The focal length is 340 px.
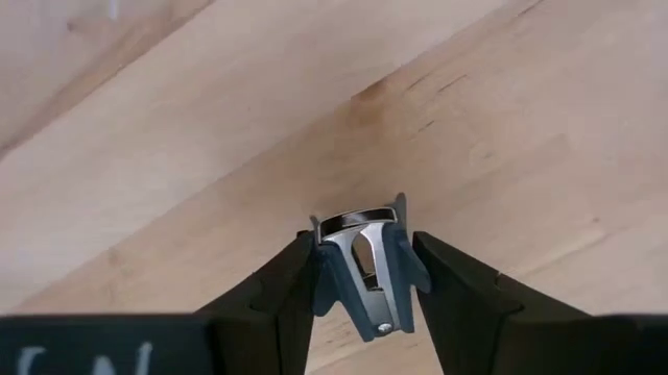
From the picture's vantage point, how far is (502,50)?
0.096 metres

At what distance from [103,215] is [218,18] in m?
0.076

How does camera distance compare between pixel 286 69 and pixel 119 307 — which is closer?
pixel 286 69

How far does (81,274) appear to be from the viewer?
122 mm

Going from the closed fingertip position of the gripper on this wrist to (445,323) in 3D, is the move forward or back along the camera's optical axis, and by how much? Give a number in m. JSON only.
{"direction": "back", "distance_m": 0.028}

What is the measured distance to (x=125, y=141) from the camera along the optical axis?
105 mm

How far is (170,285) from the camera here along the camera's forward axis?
0.123 m

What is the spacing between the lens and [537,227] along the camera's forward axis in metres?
0.115

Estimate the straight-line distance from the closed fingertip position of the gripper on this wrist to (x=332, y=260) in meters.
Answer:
0.020

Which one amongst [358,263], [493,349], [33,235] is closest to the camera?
[493,349]

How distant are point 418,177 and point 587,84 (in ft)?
0.183

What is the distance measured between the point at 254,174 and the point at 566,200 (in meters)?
0.103

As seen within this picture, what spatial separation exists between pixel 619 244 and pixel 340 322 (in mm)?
103

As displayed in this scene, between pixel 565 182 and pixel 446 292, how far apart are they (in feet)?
0.205

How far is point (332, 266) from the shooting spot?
93 mm

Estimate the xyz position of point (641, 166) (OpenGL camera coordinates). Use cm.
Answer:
(9.7, 0.8, -10.7)

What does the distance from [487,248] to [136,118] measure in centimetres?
12.3

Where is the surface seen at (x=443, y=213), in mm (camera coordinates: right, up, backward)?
(35, -7, -113)

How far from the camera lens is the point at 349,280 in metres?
0.093

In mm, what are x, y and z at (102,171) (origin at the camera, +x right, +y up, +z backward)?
(-76, 6, -109)

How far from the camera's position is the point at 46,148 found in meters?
0.106

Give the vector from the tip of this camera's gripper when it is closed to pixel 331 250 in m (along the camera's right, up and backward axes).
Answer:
(-0.012, 0.003, 0.017)

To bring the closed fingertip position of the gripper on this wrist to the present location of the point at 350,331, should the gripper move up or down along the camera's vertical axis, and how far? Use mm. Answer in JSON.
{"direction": "down", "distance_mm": 35}

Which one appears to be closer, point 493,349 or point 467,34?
point 493,349

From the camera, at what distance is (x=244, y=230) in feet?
0.378

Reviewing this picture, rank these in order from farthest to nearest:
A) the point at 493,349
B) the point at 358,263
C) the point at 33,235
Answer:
the point at 33,235
the point at 358,263
the point at 493,349

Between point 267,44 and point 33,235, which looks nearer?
point 267,44
